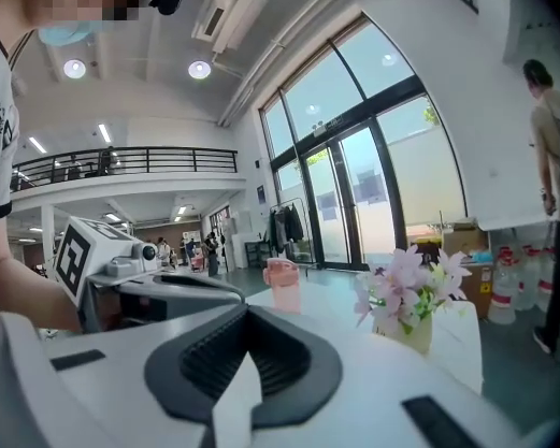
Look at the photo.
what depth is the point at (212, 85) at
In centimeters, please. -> Estimated at 348.3 cm.
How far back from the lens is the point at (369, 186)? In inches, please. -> About 100.4 in.
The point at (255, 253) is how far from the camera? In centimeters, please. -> Roughly 427.1 cm.
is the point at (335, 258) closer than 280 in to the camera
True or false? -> true
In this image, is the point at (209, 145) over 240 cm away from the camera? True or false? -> true
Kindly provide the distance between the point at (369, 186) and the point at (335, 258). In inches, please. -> roughly 58.0 in
